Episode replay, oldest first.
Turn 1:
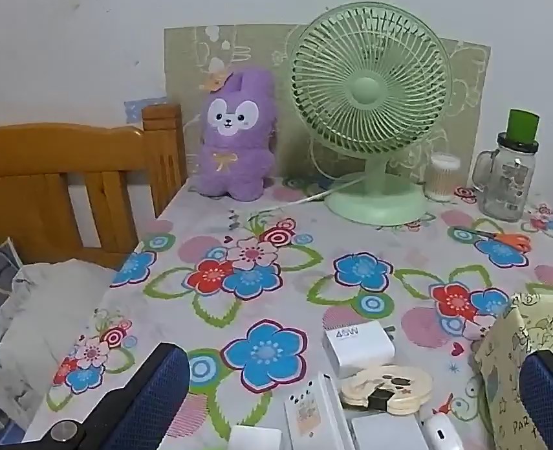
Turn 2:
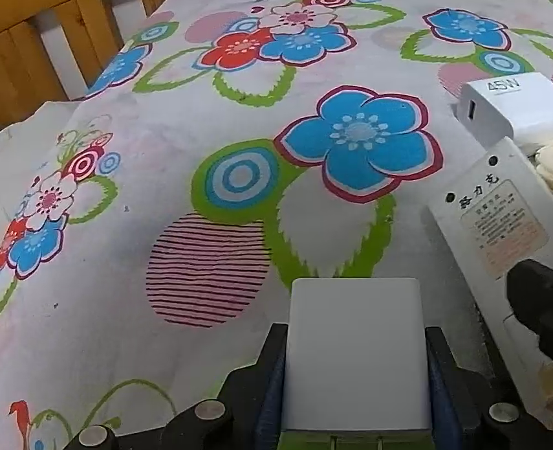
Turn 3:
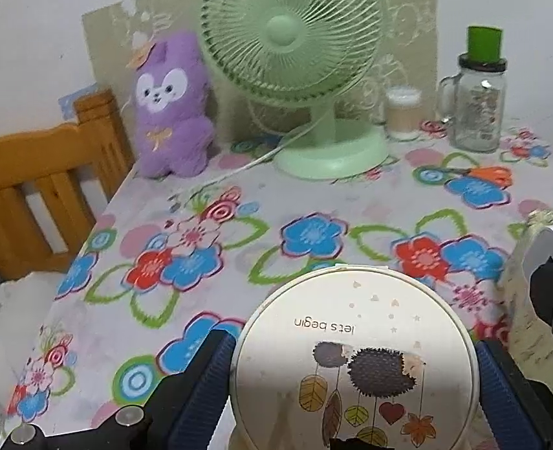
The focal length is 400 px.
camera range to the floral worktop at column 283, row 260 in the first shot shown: 519 millimetres
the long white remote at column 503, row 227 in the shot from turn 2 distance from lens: 121 millimetres
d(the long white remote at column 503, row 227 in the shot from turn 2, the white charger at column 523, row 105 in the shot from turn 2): 88 millimetres
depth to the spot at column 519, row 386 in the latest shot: 76 millimetres
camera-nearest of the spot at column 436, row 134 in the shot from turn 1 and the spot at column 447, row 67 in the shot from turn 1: the spot at column 447, row 67 in the shot from turn 1
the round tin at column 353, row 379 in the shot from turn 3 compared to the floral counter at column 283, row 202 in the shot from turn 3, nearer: the round tin
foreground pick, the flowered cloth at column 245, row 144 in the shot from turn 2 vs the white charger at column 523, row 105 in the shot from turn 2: the white charger
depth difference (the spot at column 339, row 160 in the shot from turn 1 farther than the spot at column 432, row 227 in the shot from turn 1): 156 millimetres
